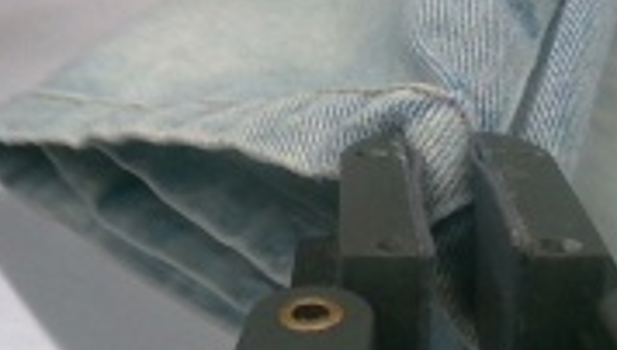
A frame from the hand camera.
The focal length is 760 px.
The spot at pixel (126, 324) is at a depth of 197 mm.
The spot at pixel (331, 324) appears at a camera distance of 73 mm.
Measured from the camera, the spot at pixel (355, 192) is 96 mm away.
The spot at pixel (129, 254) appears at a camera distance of 208 mm.
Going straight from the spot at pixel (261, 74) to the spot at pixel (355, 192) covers 123 mm.
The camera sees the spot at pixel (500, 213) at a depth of 89 mm.
